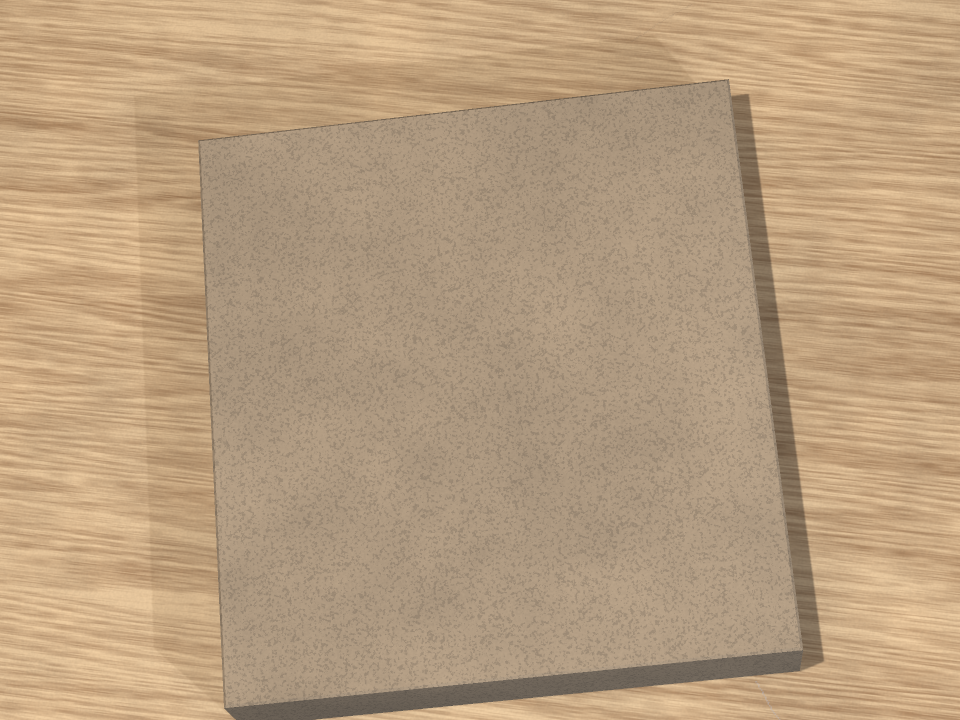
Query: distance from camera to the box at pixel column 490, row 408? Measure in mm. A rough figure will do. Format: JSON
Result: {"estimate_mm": 736}
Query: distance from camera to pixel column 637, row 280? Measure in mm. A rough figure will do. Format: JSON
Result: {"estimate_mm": 745}
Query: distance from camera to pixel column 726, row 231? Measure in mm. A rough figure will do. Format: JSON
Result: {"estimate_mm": 748}
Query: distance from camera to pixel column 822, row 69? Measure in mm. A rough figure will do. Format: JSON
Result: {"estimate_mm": 799}
